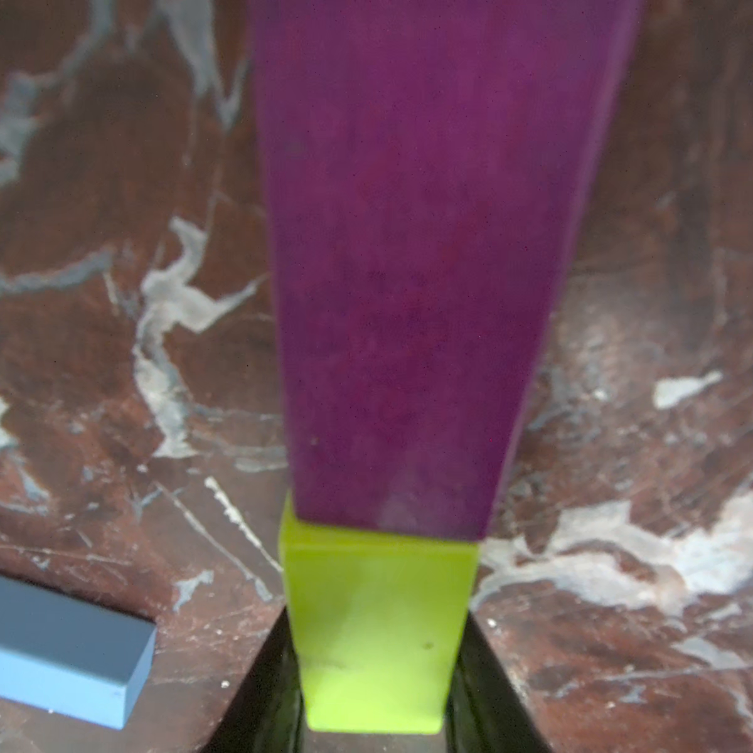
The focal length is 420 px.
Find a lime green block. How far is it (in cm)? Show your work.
Position in the image: (371, 620)
Edge pixels: (287, 608), (458, 646)
Size in pixels = √((458 - 287)² + (646 - 608)²) = 175 px
True size ≈ 3.0 cm
Distance = focal length · true size / size in pixels = 420 · 3.0 / 175 = 7.2 cm
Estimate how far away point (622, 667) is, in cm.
10.0
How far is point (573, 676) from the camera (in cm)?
10.4
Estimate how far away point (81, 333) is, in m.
0.066
